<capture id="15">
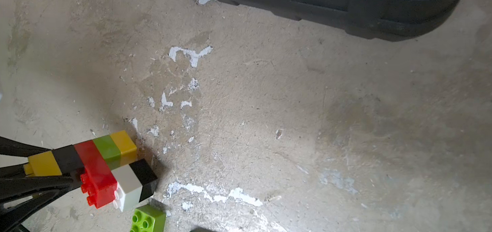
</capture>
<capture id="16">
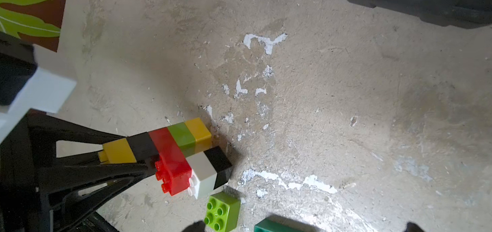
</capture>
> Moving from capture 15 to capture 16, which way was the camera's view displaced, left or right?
left
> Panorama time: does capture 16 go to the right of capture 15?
no
